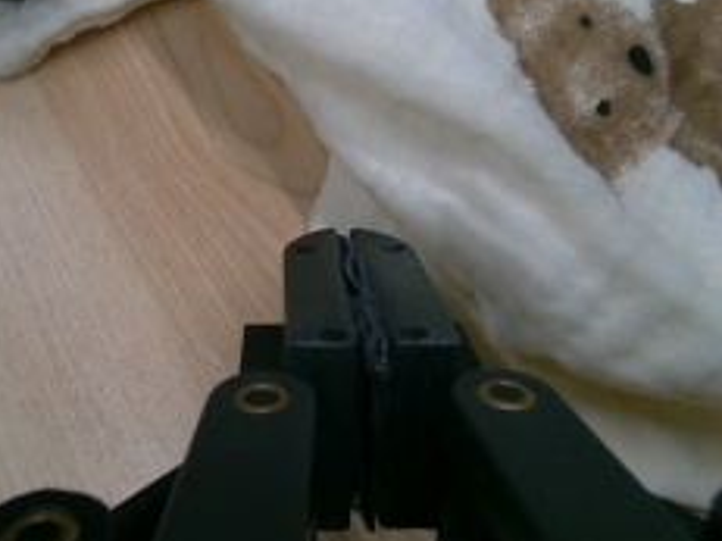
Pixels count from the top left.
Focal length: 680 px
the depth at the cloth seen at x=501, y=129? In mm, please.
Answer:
101 millimeters or so.
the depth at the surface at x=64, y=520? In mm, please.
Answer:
56 millimeters or so.
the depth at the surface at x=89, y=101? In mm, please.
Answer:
131 millimeters or so.
